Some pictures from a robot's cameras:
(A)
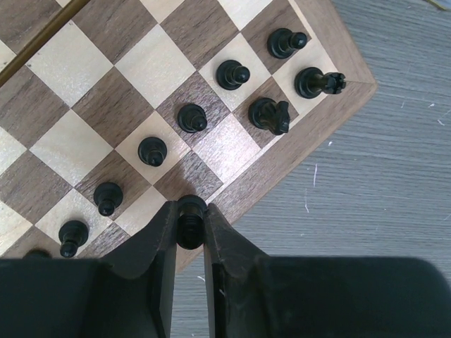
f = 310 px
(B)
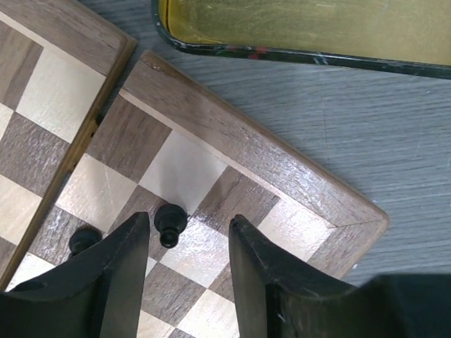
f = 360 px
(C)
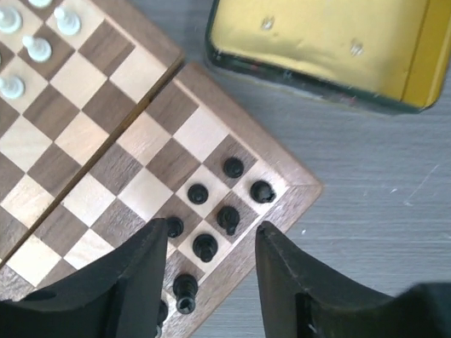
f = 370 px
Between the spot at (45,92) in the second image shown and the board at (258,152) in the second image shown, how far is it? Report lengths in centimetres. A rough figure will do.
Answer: around 10 cm
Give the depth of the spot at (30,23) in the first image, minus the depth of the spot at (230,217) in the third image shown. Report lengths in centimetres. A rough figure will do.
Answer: -14 cm
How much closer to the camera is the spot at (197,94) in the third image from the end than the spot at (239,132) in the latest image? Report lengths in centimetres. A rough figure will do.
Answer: 12 cm
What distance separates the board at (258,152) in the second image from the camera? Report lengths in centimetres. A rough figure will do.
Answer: around 16 cm
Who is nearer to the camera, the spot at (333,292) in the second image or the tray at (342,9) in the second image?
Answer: the spot at (333,292) in the second image
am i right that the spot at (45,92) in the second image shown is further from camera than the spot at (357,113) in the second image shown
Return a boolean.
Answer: false
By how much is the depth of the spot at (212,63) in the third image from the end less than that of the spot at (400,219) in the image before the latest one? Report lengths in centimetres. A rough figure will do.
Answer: 4 cm
